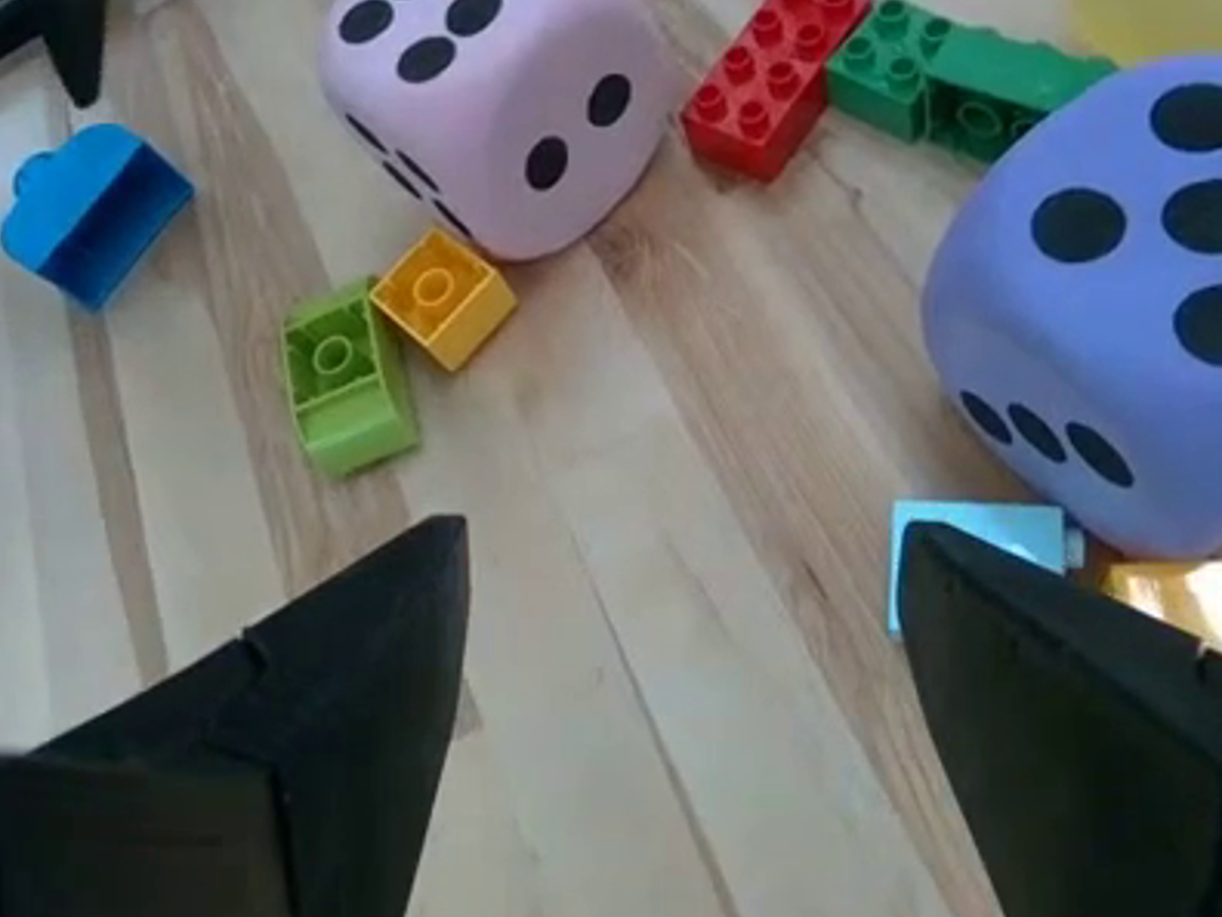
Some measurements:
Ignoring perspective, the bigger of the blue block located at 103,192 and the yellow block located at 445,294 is the blue block.
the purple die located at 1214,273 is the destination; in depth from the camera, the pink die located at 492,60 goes closer
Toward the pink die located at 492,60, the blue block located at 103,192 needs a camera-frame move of 6 inches to the right, 1 inch up and 4 inches back.
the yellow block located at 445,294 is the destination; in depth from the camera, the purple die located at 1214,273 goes farther
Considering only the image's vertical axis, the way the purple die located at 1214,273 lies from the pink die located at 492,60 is down.
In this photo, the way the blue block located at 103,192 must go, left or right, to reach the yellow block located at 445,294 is right.
